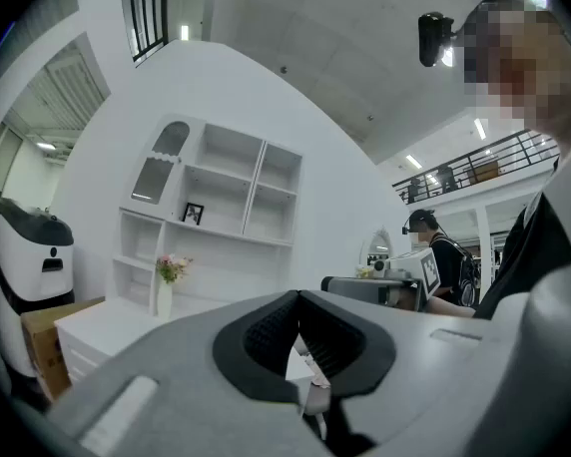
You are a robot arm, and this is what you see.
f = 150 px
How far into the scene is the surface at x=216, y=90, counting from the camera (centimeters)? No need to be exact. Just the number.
106
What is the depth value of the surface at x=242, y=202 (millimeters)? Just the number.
1054
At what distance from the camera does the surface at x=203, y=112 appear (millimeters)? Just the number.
1002
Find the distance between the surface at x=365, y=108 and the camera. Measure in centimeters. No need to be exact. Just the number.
351
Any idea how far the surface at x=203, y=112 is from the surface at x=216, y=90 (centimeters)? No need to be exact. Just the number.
34
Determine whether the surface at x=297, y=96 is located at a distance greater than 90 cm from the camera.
Yes
